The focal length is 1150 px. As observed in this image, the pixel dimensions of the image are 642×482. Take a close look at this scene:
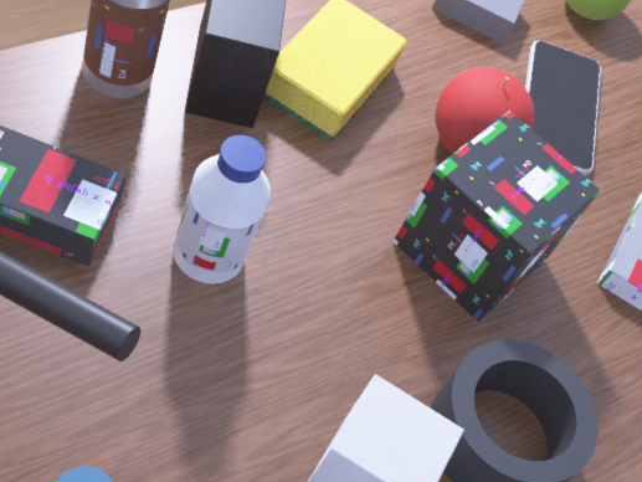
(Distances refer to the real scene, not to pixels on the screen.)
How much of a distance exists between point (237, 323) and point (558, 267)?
27.7 centimetres

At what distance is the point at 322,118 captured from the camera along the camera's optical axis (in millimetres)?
927

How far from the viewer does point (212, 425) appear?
30.51 inches

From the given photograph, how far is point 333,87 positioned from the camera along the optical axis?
92.6cm

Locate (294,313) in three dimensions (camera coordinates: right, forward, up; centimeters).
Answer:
(-1.9, 84.2, -5.3)

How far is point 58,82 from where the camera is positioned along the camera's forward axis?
0.901 m

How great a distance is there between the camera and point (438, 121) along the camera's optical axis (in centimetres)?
94.2

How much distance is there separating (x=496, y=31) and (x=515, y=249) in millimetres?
316

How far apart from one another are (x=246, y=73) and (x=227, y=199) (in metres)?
0.151

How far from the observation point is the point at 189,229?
2.623 feet

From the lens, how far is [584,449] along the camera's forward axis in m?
0.787

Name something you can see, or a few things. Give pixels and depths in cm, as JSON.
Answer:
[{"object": "box", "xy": [384, 461], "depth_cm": 71.5}, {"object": "phone", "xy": [565, 102], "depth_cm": 103.2}, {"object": "sponge", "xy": [333, 67], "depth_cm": 93.8}]

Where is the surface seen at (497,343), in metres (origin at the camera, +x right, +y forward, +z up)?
(0.125, 0.816, -0.073)

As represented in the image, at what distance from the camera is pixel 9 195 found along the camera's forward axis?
790 millimetres
